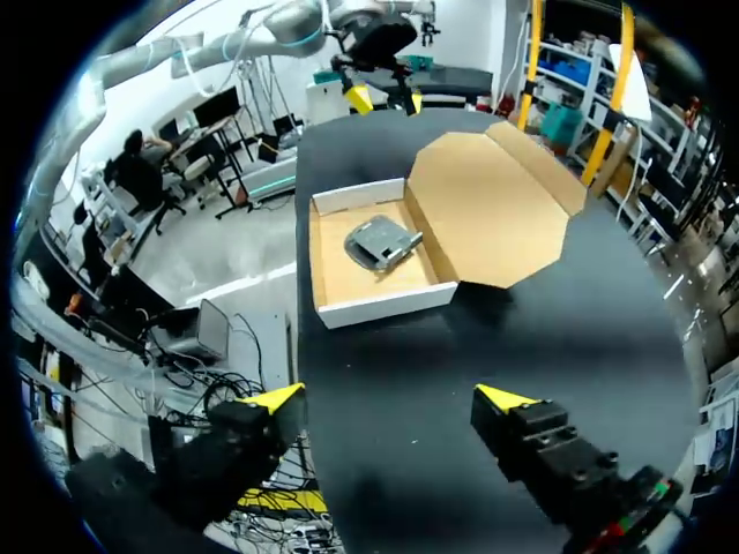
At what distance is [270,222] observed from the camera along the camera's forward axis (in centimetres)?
147.7

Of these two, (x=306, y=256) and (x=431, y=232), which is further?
(x=306, y=256)

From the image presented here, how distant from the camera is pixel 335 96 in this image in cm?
195.8

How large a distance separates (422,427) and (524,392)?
119 mm

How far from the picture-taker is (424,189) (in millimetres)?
310

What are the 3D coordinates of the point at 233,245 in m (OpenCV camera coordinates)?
(-1.044, -0.349, 1.396)

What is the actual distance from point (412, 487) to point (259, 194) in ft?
6.123

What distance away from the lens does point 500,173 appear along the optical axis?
0.246m

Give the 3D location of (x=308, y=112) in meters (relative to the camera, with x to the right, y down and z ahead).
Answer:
(-0.875, -2.078, 2.051)

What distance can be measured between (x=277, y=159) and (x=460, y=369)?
1.754m

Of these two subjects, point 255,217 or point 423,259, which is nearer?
point 423,259

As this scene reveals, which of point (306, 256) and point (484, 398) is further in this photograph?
point (306, 256)

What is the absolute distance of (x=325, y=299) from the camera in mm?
275

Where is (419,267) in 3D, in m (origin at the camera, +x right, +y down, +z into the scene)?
(0.042, -0.036, 0.300)

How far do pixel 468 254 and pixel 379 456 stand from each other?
0.225 m

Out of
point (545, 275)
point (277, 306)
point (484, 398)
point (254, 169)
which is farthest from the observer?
point (254, 169)

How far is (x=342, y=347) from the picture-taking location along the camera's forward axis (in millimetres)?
255

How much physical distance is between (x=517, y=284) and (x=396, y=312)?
0.166 metres

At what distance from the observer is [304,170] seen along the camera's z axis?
0.447 meters

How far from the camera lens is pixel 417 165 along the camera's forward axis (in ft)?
1.079

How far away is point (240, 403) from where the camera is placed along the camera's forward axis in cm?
7.2

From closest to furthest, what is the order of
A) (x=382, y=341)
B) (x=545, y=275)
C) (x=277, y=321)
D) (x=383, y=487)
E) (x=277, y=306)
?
1. (x=383, y=487)
2. (x=382, y=341)
3. (x=545, y=275)
4. (x=277, y=321)
5. (x=277, y=306)

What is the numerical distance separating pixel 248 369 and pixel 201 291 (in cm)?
76.3
